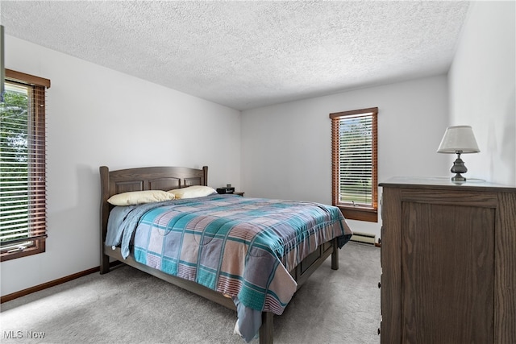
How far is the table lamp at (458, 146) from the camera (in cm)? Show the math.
Opposite edges: (458, 125), (458, 182)
Actual span ≈ 33.1 cm
Apparent span = 182 − 125 = 57 px
Focal length ≈ 230 px
Depth = focal length × actual span / apparent span = 230 × 33.1 / 57 = 133.6 cm
